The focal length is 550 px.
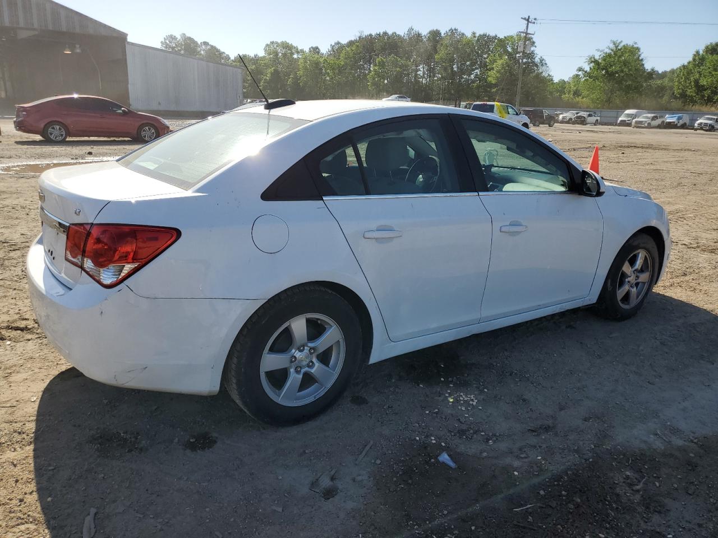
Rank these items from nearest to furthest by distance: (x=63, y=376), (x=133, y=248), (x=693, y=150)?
(x=133, y=248) → (x=63, y=376) → (x=693, y=150)

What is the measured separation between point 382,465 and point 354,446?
21 centimetres

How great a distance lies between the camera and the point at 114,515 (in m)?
2.30

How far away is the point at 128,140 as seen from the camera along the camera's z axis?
1858 centimetres

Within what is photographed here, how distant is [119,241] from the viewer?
7.78ft

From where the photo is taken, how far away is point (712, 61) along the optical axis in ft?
230

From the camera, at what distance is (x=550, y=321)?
4562 millimetres

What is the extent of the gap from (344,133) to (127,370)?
1.61m

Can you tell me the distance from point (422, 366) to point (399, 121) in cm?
159

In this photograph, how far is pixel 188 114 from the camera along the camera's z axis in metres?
41.4

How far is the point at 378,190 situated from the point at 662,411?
212cm

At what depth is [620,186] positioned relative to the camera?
4270 millimetres

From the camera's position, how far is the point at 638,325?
14.8 ft

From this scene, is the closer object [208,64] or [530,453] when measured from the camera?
[530,453]

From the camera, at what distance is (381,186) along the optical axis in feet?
10.1

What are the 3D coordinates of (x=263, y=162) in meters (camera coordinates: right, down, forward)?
(-0.47, -0.52, 2.71)

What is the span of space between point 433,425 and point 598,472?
2.76ft

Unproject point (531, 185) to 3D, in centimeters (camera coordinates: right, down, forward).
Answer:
(117, -57, 377)

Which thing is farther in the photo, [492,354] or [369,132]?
[492,354]

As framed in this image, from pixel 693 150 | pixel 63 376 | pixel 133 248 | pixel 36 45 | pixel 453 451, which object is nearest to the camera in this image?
pixel 133 248

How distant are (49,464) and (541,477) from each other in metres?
2.32

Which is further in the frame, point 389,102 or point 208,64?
point 208,64

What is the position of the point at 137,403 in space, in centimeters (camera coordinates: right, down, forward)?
(-125, 76, 312)
